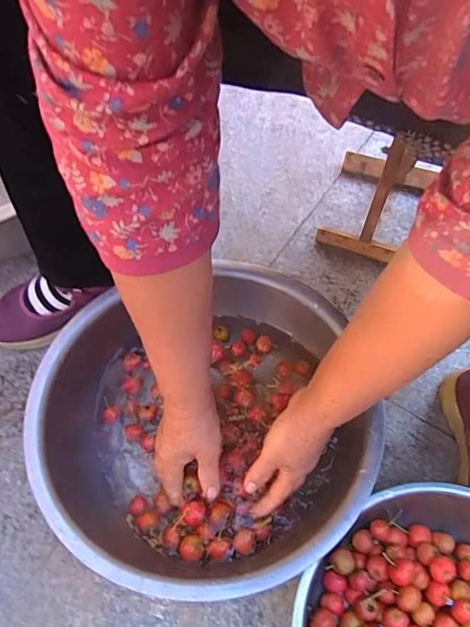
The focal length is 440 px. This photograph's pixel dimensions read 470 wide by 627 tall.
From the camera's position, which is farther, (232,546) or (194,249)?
(232,546)

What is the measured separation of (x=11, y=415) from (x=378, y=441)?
48.6 centimetres

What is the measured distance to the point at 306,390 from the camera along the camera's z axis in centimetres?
42.5

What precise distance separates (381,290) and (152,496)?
36.1cm

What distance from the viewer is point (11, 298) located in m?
0.64

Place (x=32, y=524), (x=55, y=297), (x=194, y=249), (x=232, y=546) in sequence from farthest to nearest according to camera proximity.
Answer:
(x=55, y=297)
(x=32, y=524)
(x=232, y=546)
(x=194, y=249)

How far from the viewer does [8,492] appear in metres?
0.55

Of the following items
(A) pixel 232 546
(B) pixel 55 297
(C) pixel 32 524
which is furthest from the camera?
(B) pixel 55 297

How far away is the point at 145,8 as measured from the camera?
0.25 meters

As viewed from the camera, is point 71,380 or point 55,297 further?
point 55,297

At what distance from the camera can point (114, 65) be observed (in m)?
0.27

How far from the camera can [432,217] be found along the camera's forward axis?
0.31 metres

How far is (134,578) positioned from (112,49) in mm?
407

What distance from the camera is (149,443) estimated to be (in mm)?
541

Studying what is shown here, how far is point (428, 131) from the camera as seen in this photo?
0.50 metres

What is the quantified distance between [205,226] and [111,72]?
118 millimetres

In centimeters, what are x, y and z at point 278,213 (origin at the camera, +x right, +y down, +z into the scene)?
(7.5, -15.3, 77.0)

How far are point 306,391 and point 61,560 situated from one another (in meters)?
0.37

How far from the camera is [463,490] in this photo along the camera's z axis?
0.42 m

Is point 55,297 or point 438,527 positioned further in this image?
point 55,297

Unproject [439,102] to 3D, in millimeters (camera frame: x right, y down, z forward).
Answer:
(111, -108, 255)

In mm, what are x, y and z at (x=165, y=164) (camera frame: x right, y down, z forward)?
(-44, -92, 314)

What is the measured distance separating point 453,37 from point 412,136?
0.32 meters
